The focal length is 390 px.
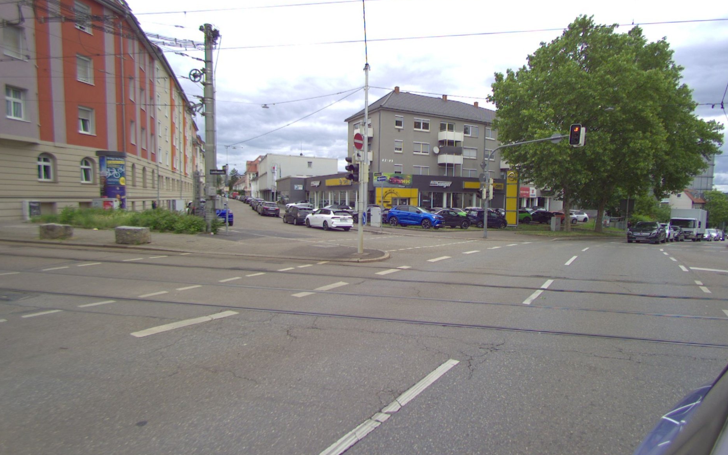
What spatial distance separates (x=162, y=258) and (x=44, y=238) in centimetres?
647

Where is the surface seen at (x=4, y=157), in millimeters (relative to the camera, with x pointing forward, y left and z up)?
(21682, 20158, 3750)

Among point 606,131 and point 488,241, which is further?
point 606,131

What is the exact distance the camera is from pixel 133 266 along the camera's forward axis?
9.46 meters

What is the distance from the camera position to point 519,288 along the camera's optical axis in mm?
8038

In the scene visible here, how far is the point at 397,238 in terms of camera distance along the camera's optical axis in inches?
801

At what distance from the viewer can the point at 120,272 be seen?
8894mm

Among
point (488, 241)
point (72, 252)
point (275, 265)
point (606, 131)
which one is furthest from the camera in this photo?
point (606, 131)

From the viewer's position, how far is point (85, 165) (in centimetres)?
2681

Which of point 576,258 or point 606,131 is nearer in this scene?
point 576,258

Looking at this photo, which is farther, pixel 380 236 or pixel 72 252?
pixel 380 236

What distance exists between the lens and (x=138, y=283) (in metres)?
7.77

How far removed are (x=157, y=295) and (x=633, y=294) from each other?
8.91 metres

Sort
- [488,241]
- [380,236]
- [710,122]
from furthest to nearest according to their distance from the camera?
[710,122]
[380,236]
[488,241]

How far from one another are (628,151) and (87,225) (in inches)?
1381

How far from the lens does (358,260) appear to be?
1114 centimetres

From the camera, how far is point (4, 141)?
70.5 ft

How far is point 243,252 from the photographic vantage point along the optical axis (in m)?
12.1

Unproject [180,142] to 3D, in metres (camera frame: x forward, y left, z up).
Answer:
(56.03, 26.59, 11.88)

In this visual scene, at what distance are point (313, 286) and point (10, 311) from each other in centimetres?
468

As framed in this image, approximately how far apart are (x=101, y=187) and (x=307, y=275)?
837 inches

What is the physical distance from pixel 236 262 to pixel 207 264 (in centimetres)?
72

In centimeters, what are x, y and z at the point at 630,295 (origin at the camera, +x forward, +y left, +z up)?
(752, -515, -126)
